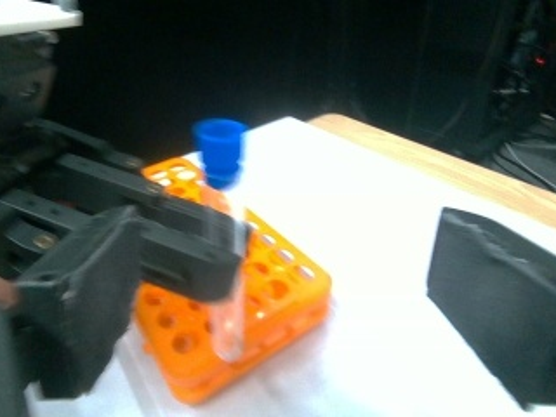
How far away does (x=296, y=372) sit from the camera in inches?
10.12

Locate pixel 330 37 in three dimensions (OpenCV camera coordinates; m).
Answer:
(0.201, -0.661, 1.474)

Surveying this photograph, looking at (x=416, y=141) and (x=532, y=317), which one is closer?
(x=532, y=317)

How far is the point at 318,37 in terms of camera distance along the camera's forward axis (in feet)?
4.814

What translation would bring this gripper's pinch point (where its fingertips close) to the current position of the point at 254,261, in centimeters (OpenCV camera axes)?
(-1.7, 3.3, 16.5)

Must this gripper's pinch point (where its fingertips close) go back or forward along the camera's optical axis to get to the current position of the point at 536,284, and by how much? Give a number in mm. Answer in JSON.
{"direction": "back", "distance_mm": 44}

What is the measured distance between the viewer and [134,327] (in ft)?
0.945

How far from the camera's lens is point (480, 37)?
1264mm

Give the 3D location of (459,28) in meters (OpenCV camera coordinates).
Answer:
(0.592, -0.591, 1.284)

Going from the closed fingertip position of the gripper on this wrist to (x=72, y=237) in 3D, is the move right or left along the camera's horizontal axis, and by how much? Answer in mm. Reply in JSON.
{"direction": "left", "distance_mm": 44}

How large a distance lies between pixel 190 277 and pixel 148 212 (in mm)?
43

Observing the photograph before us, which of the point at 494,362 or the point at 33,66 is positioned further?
the point at 33,66

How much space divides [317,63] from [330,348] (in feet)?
4.643

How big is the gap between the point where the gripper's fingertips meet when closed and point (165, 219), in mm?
68

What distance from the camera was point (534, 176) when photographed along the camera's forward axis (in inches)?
62.46

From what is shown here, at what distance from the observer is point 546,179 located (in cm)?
156.7

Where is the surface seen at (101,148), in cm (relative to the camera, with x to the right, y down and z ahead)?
(-8.4, -2.9, 17.3)

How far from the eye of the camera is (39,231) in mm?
123

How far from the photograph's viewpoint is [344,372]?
0.843ft

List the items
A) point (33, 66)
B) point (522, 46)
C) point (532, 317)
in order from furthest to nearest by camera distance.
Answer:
point (522, 46) → point (33, 66) → point (532, 317)

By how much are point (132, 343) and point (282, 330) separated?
0.383 ft

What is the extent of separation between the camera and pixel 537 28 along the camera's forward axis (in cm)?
168.5

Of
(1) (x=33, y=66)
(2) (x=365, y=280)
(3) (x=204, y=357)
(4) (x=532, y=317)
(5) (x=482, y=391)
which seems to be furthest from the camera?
(2) (x=365, y=280)

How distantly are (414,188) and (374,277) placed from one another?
0.491 feet

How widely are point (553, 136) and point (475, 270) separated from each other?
2.165 metres

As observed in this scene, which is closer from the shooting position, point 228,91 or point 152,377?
point 152,377

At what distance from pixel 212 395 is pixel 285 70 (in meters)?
1.330
